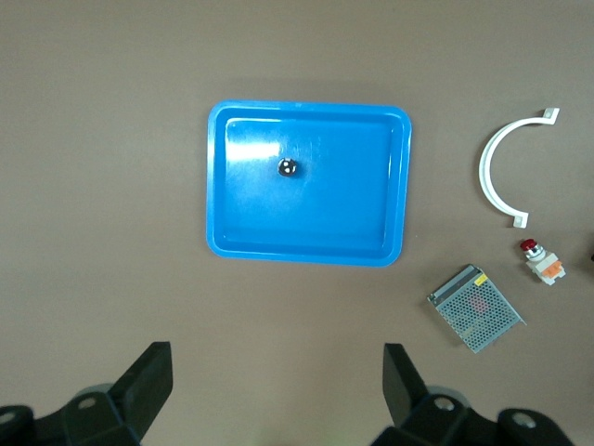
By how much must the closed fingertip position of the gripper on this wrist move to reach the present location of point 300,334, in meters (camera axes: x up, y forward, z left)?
(-0.137, 0.499, -0.011)

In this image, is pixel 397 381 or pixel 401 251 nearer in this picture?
pixel 397 381

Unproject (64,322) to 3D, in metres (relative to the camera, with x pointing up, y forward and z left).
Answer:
(-0.184, 0.683, 0.451)

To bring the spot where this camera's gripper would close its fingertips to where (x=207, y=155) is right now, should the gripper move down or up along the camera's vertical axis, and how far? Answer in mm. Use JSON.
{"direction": "up", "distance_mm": 182}

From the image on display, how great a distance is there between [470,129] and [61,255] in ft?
2.513

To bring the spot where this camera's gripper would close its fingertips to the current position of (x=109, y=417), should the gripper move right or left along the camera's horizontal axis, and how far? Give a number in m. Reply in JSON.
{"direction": "left", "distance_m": 0.041}

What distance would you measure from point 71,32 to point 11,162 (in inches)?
10.07

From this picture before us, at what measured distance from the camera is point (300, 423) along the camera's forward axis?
26.95 inches

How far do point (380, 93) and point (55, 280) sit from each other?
68.4 centimetres

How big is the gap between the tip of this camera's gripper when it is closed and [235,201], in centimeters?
49.6

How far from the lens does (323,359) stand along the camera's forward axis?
667mm

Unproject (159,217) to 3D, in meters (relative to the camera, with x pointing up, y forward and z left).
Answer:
(0.016, 0.648, 0.254)

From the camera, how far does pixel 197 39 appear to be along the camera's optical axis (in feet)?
1.990

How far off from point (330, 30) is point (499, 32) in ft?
0.904

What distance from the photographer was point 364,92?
1.984 ft

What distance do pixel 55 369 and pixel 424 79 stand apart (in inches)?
34.21

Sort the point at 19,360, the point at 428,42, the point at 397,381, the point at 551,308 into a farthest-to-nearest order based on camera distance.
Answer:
1. the point at 19,360
2. the point at 551,308
3. the point at 428,42
4. the point at 397,381

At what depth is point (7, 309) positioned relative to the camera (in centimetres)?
68.5

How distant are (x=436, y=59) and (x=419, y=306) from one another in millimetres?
423

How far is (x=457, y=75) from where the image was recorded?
0.594 m

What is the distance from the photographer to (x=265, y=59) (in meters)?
0.605

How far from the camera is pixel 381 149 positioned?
614 mm

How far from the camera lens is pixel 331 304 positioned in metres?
0.653

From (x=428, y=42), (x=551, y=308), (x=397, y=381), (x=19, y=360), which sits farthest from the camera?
(x=19, y=360)

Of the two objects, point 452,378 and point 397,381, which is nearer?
point 397,381

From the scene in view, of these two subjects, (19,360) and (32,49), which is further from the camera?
(19,360)

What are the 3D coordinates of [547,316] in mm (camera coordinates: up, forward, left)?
(-159, 636, -442)
